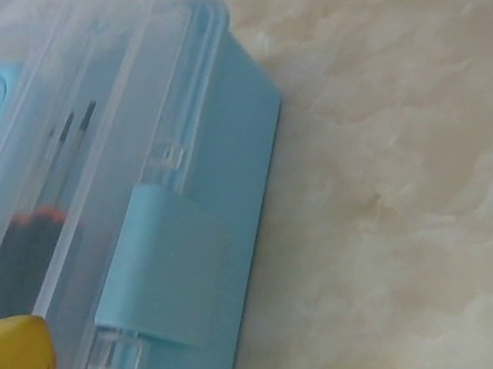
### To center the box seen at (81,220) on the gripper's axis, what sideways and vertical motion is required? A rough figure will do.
7 cm left, 2 cm down.

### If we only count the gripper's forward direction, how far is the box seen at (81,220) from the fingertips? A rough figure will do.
Roughly 7 cm.

